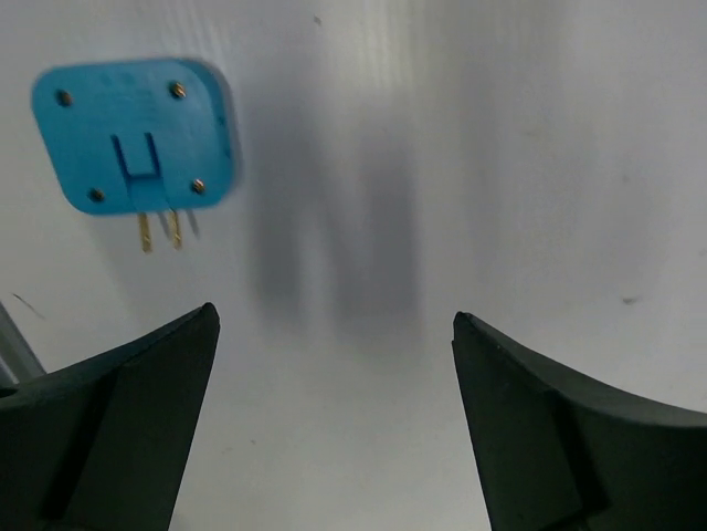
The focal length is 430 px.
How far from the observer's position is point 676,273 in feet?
0.730

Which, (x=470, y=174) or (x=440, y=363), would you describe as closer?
(x=470, y=174)

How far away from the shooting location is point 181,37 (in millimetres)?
160

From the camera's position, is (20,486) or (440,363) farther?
(440,363)

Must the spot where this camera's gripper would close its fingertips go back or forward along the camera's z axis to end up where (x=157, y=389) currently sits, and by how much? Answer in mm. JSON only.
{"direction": "back", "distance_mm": 45}

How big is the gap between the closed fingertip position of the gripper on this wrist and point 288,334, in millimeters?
81

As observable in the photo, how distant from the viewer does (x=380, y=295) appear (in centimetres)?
21.7

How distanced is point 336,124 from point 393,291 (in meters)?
0.085

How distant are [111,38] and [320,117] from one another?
8.2 cm

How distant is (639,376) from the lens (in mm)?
254

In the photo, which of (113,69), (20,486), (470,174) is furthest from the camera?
(470,174)

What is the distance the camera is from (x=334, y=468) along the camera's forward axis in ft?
0.891

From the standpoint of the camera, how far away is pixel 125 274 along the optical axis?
202 millimetres

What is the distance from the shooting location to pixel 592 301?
22.7cm

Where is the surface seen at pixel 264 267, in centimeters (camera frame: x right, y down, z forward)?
(-4.1, -0.1, 20.5)

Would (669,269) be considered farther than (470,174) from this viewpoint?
Yes

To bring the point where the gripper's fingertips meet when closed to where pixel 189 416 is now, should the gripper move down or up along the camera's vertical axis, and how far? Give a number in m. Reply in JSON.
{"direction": "down", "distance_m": 0.025}

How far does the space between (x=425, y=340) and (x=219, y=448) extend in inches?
5.52

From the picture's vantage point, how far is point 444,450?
27.1 cm

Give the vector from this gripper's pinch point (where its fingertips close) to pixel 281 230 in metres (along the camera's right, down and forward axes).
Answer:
(-0.026, -0.035, 0.048)

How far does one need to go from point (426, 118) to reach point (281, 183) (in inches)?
2.65

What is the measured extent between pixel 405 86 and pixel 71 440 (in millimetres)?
160

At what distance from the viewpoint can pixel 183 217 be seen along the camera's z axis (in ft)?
0.629

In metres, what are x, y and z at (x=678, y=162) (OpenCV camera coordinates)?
(0.149, -0.048, 0.195)

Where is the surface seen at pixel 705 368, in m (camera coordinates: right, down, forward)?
(0.210, 0.060, 0.254)

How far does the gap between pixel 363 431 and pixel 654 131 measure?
0.703 ft

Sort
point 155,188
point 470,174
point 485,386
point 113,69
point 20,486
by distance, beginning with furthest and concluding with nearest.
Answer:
point 470,174 → point 155,188 → point 113,69 → point 485,386 → point 20,486
